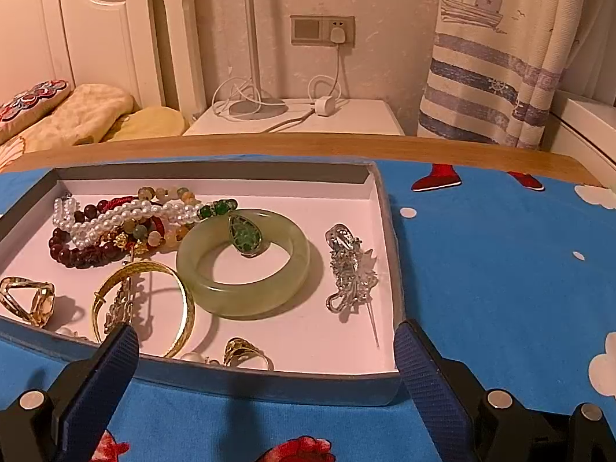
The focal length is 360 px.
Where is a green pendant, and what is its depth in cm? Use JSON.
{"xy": [243, 233], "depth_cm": 22.6}
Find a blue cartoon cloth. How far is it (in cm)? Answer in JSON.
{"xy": [565, 303], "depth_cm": 16.8}
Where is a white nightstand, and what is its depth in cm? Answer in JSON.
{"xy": [356, 115], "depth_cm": 84.8}
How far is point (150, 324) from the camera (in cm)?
18.8
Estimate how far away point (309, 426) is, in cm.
13.9
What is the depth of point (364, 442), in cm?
13.0
